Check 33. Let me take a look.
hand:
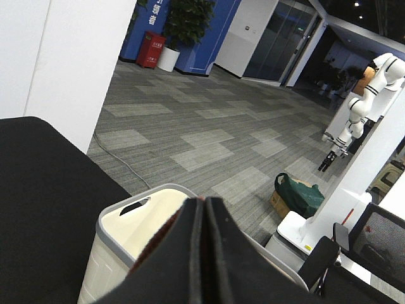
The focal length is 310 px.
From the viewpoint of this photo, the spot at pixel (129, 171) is 2.35 m away.
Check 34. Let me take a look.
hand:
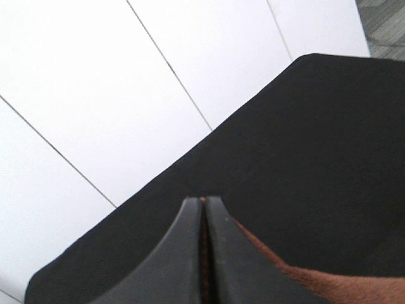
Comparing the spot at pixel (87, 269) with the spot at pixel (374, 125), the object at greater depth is the spot at pixel (87, 269).
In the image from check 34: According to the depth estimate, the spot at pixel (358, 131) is 0.72 m from the camera.
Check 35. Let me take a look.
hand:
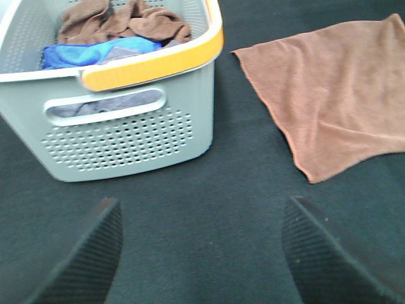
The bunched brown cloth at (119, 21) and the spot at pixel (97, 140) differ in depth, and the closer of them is the spot at pixel (97, 140).
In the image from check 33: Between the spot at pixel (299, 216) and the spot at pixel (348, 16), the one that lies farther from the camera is the spot at pixel (348, 16).
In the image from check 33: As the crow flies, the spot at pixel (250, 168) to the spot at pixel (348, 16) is 5.22 m.
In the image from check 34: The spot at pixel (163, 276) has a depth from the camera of 0.07 m.
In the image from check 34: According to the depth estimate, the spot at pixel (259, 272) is 0.07 m from the camera.
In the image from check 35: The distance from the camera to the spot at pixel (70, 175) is 0.41 m.
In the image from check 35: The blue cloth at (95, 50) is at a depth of 0.50 m.
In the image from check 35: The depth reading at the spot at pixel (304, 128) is 0.47 m.
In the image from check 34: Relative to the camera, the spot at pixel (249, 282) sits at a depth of 0.07 m.
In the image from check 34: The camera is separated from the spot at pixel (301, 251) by 0.57 m.
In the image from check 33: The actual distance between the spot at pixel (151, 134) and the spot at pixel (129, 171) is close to 0.75 m.
